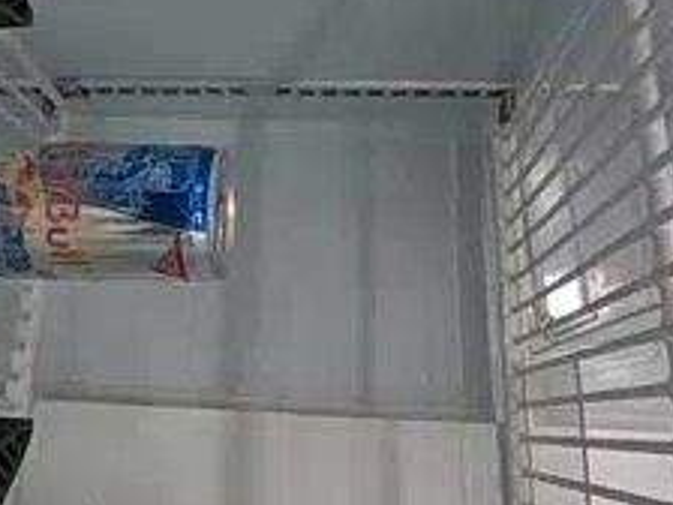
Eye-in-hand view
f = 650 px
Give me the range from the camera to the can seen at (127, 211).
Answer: The range from the camera to the can seen at (127, 211) is 22.4cm.
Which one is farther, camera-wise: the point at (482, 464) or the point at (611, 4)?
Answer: Ranking the point at (482, 464) and the point at (611, 4) by depth, the farther comes out as the point at (482, 464).
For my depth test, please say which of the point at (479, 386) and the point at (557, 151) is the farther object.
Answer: Looking at the point at (479, 386) and the point at (557, 151), the one further back is the point at (479, 386).
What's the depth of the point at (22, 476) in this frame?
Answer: The photo places the point at (22, 476) at a depth of 35.4cm.
